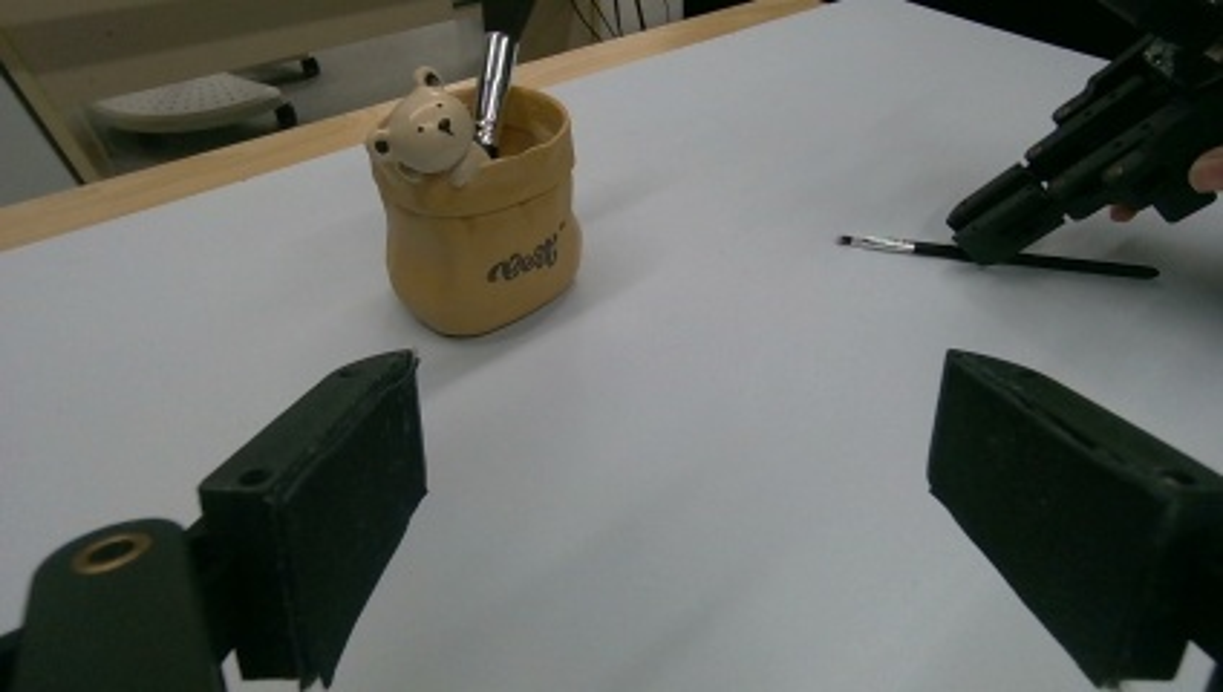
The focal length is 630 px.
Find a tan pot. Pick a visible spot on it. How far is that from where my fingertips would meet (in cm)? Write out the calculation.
Where the fingertips would meet: at (665, 387), depth ≈ 11.4 cm
Tan pot: at (483, 237), depth ≈ 23.7 cm
Ahead = object depth - fingertip depth = 23.7 - 11.4 = 12.3 cm
Right of the fingertips ≈ -5.9 cm
Down from the fingertips ≈ -4.8 cm
Distance = sqrt(ahead^2 + right^2 + down^2) = sqrt(12.3^2 + (-5.9)^2 + (-4.8)^2) = 14.5 cm
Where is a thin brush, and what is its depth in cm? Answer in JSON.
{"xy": [898, 246], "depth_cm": 31.6}
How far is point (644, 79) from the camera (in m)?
0.466
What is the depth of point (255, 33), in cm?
121.6
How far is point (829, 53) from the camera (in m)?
0.504
